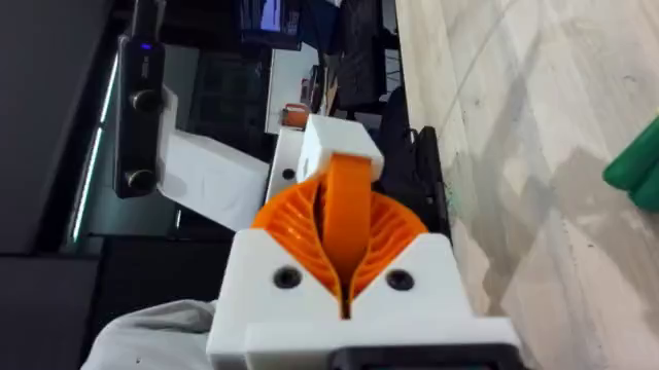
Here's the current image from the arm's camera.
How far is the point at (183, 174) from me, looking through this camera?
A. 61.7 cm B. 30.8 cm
B.
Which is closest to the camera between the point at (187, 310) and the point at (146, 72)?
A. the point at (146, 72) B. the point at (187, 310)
A.
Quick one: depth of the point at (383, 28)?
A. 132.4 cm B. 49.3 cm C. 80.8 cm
C.
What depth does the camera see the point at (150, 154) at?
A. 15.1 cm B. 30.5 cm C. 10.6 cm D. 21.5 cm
B.
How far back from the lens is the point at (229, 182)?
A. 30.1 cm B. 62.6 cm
A.
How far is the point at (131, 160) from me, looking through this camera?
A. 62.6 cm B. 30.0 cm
B.
